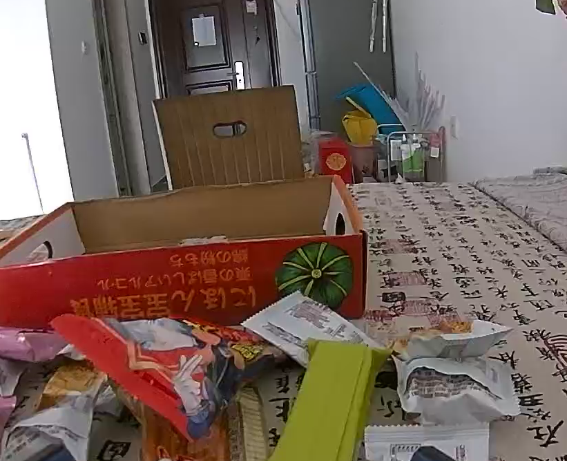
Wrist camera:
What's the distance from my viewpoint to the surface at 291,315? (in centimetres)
36
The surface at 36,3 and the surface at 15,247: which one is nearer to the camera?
surface at 15,247
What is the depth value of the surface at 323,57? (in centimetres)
315
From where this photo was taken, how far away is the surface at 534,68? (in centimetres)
124
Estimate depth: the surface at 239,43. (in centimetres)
476
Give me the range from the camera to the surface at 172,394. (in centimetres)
23
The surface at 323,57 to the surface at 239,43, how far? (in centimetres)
188
